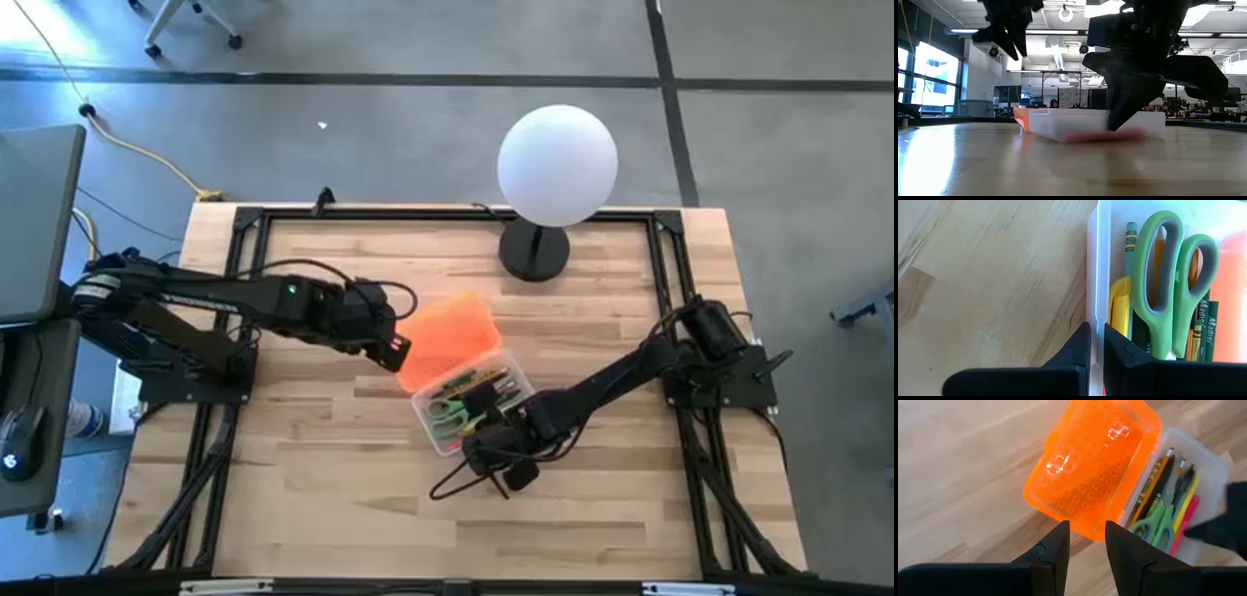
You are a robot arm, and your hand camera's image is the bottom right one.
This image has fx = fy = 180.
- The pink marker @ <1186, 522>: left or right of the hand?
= right
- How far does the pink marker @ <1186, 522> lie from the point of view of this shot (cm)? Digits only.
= 30.0
